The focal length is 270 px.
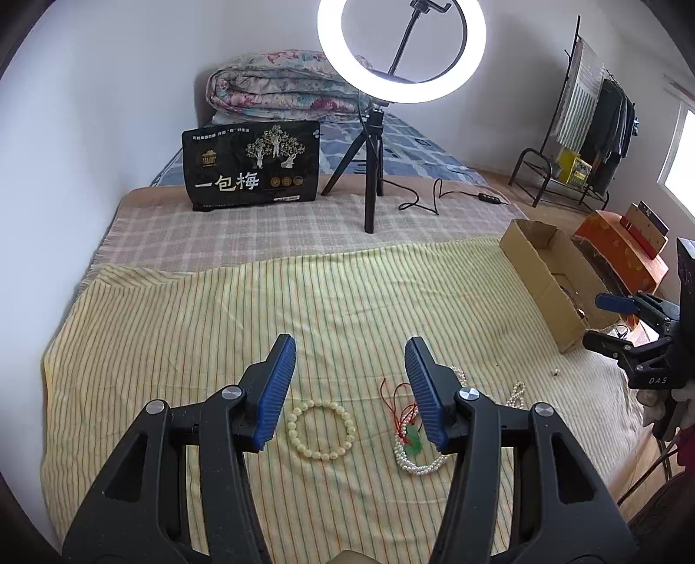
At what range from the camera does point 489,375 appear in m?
0.268

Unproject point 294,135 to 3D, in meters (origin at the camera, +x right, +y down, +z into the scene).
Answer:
(-0.090, -0.229, 0.396)

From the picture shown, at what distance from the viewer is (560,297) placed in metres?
0.305

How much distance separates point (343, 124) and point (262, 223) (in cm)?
83.3

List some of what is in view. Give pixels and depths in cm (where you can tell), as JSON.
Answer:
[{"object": "long pearl necklace", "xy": [416, 469]}, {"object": "red cord", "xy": [399, 428]}, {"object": "yellow striped cloth", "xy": [269, 313], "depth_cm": 29.0}, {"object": "cream bead bracelet", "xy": [322, 432]}]

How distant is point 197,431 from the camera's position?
0.061 meters

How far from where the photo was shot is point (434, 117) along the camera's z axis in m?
1.543

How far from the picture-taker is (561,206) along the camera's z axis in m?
1.791

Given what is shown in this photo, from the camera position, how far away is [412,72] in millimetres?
1289

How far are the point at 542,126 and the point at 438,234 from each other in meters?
2.285

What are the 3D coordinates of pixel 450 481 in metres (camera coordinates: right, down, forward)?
(0.095, 0.195, 0.180)

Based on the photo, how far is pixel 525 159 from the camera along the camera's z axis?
67.21 inches

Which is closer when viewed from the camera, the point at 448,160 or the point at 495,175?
the point at 448,160

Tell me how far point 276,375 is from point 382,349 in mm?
203

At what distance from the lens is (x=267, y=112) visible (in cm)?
90.7

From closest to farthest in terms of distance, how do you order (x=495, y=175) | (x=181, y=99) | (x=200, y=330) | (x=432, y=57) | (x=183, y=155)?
(x=200, y=330) < (x=183, y=155) < (x=181, y=99) < (x=432, y=57) < (x=495, y=175)

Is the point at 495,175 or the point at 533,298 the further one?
the point at 495,175

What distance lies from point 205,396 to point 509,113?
236.8cm
